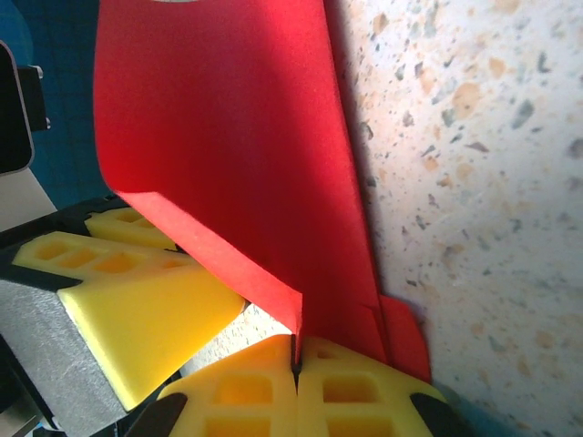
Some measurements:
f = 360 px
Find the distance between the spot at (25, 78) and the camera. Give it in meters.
0.125 m or so.
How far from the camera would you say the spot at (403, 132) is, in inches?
It's about 2.5 in away.
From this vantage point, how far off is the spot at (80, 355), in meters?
It's about 0.085 m away.
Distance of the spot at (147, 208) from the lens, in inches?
The camera is 3.4 in from the spot at (147, 208).
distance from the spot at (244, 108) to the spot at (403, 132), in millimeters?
Approximately 41 mm.
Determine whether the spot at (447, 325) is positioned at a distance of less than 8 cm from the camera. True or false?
True
